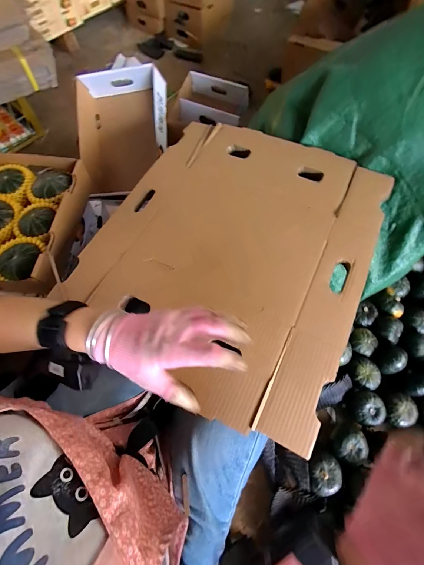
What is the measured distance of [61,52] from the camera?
1228 millimetres

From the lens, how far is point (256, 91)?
132.4cm

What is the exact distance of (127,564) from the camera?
186mm

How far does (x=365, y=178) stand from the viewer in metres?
0.53

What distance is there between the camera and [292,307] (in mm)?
428

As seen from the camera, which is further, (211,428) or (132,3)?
(132,3)

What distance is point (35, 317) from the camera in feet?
0.92

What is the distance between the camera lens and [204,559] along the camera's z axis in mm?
343

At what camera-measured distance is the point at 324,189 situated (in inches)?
20.87

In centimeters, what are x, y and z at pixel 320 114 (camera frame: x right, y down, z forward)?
(24.5, -38.0, 57.5)

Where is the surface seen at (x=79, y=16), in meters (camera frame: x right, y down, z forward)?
(-0.633, -1.276, 1.217)

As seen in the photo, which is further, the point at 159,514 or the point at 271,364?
the point at 271,364

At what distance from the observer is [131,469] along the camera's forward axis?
322 millimetres

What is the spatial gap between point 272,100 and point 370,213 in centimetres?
43.3

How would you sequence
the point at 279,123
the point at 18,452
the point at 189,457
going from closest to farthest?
the point at 18,452
the point at 189,457
the point at 279,123

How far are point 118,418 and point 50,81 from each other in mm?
1145

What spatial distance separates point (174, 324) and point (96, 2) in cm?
180.7

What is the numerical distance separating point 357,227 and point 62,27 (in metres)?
1.63

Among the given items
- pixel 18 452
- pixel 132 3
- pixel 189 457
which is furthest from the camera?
pixel 132 3

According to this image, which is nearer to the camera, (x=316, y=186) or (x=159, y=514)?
(x=159, y=514)

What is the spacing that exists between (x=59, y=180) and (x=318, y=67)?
0.66 meters

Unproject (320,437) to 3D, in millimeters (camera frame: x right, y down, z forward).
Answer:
(311, 447, 730)

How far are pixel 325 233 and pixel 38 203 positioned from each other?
2.117 feet
